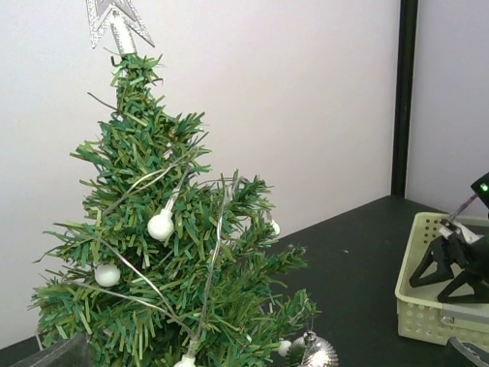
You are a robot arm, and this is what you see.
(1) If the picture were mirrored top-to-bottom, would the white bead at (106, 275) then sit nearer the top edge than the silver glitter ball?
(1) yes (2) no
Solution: 2
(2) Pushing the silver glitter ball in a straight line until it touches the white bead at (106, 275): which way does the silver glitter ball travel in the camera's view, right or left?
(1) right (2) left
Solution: 2
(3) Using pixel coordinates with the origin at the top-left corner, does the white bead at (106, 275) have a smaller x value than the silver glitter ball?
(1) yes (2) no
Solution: 1
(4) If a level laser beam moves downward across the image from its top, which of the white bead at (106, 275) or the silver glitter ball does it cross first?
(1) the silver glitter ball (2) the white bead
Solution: 2
